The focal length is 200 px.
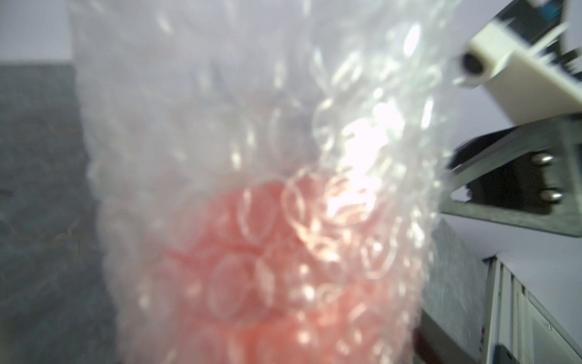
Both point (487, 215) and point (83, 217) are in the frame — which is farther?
point (83, 217)

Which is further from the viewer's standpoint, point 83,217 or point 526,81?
point 83,217

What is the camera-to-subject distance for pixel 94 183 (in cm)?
23.2

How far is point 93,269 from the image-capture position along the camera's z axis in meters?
0.199

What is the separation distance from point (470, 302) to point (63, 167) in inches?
26.07

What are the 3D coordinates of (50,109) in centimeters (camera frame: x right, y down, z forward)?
(-31.4, -8.6, 26.4)

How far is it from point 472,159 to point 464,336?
1.215 ft

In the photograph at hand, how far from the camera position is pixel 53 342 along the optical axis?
166 millimetres

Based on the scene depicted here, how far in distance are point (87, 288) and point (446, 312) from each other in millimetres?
492

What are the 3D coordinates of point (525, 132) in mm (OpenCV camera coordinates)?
(133, -25, 115)

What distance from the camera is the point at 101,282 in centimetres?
19.6

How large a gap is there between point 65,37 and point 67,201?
25.9 cm

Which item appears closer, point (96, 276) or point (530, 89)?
point (530, 89)

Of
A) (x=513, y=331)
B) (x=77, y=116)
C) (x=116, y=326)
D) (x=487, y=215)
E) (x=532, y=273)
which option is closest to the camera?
(x=487, y=215)

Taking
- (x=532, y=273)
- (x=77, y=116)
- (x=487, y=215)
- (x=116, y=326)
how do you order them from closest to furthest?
(x=487, y=215), (x=116, y=326), (x=77, y=116), (x=532, y=273)

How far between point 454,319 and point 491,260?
0.253m

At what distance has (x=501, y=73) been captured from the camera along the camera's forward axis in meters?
0.134

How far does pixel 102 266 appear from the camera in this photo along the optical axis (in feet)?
0.658

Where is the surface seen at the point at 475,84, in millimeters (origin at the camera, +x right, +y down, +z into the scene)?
(124, -60, 137)

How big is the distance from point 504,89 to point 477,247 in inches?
20.30

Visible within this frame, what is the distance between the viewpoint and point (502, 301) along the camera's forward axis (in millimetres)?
424

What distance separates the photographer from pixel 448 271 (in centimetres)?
40.5

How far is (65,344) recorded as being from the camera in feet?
0.551
